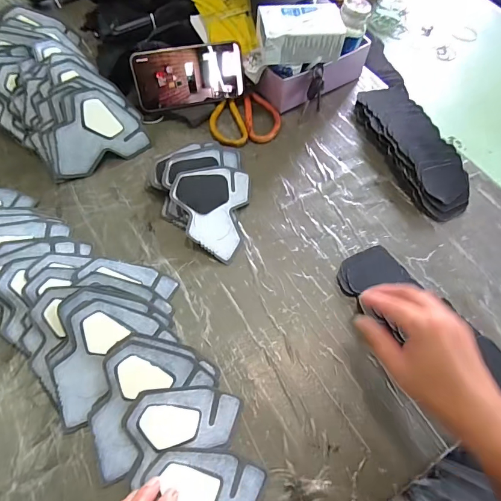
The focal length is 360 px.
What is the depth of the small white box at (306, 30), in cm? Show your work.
Edge pixels: (256, 34), (346, 34)
True size across the line of sight ≈ 12.1 cm
Size in the image = 346 − 256 = 90 px
Distance = focal length × true size ÷ size in the image = 360 × 12.1 ÷ 90 = 48.4 cm
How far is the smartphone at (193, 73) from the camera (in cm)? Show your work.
Edge pixels: (134, 84), (243, 69)
True size across the line of sight ≈ 15.8 cm
Size in the image = √((243 − 134)² + (84 − 69)²) = 110 px
Distance = focal length × true size ÷ size in the image = 360 × 15.8 ÷ 110 = 51.7 cm
